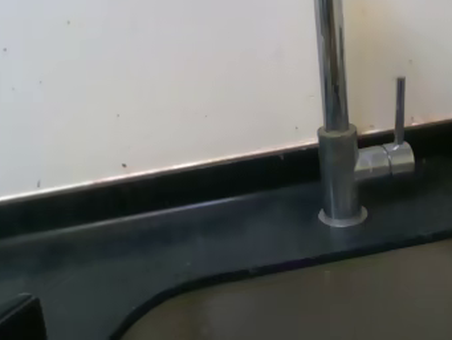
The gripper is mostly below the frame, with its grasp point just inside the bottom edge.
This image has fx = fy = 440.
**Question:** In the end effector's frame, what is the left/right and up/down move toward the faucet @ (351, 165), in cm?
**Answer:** It's 9.0cm right and 11.7cm down in the gripper's frame.

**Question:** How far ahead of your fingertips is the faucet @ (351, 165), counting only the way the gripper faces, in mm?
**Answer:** Around 313mm forward.

